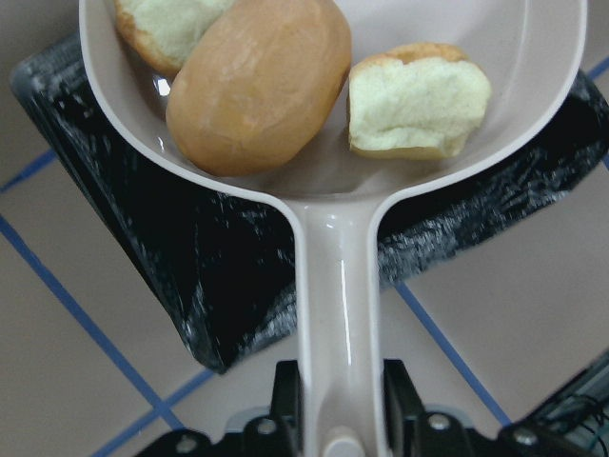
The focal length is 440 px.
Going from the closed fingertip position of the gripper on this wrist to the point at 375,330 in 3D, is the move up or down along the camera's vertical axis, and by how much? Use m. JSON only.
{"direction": "up", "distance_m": 0.023}

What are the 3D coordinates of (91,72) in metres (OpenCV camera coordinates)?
(-0.087, -0.063, 0.180)

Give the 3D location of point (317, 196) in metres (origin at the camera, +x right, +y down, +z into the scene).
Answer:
(0.005, -0.016, 0.221)

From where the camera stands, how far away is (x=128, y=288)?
0.394m

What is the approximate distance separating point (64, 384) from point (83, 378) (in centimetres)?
1.7

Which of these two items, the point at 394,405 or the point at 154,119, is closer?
the point at 394,405

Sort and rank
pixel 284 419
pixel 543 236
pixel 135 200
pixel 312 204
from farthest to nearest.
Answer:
pixel 543 236, pixel 135 200, pixel 312 204, pixel 284 419

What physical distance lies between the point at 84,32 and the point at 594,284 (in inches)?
18.83

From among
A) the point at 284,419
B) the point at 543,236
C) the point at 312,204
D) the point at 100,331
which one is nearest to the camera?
the point at 284,419

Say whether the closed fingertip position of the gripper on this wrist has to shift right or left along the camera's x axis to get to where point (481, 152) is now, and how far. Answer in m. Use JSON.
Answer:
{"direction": "right", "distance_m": 0.065}

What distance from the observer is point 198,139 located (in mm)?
190

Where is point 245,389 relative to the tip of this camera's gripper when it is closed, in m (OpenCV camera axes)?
(-0.072, 0.101, 0.274)

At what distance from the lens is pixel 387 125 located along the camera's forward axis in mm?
200

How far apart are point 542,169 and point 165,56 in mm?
235

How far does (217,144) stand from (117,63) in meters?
0.064

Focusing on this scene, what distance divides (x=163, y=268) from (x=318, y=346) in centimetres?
15.2

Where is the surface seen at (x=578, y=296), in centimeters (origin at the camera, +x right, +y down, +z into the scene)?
(27.2, 6.8, 44.1)

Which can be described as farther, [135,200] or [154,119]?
[135,200]

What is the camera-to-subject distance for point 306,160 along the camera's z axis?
22.3 cm

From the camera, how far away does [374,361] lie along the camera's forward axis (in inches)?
5.69

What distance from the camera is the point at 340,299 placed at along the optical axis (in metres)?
0.155

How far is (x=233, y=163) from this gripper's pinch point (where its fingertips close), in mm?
104

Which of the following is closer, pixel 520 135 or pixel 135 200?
pixel 520 135

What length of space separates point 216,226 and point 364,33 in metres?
0.138

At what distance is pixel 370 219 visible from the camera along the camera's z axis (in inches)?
6.24

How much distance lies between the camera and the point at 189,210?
0.877ft

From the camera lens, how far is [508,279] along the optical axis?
0.430m
